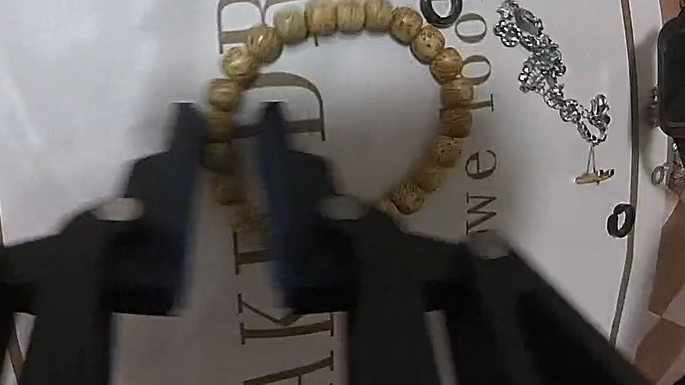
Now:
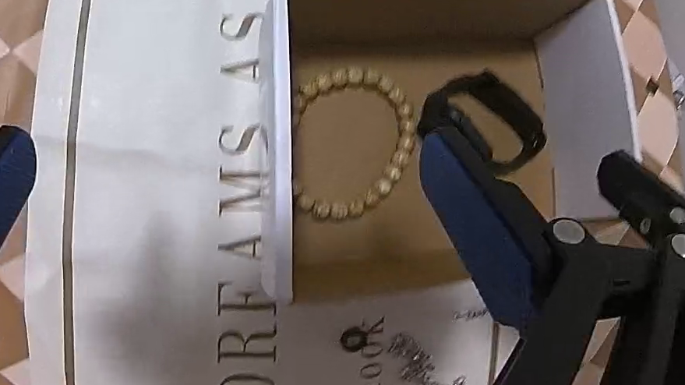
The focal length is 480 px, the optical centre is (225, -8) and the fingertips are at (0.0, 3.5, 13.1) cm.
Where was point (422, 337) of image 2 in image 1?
[542, 12]
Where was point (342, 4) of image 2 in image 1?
out of view
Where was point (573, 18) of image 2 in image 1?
out of view
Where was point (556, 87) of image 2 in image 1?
out of view
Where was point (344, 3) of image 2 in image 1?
out of view
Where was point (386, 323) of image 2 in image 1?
out of view
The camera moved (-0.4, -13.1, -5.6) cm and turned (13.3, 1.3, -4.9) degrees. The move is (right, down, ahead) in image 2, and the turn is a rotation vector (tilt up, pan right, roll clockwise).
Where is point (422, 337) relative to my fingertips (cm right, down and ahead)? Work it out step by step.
Match in image 1: (542, 12)
Lens distortion: too large to triangulate
Depth by eye ≈ 18.3 cm
Right of the camera ≈ 10.1 cm
Down from the camera ≈ 17.7 cm
From the fingertips = (right, down, depth) − fingertips = (10.1, 17.7, 18.3) − (0.0, 3.5, 13.1) = (10.1, 14.2, 5.2) cm
If I closed now, would that point be between the fingertips? no
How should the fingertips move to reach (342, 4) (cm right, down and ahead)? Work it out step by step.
Match in image 1: out of view, so can't triangulate
Depth by eye ≈ 19.7 cm
Right of the camera = (x − centre x) × depth / focal length = (342 − 225) × 19.7 / 480 = 4.8 cm
Down from the camera = (y − centre y) × depth / focal length = (4 − (-8)) × 19.7 / 480 = 0.5 cm
From the fingertips = (right, down, depth) − fingertips = (4.8, 0.5, 19.7) − (0.0, 3.5, 13.1) = (4.8, -3.0, 6.6) cm
If I closed now, would that point be between the fingertips? no
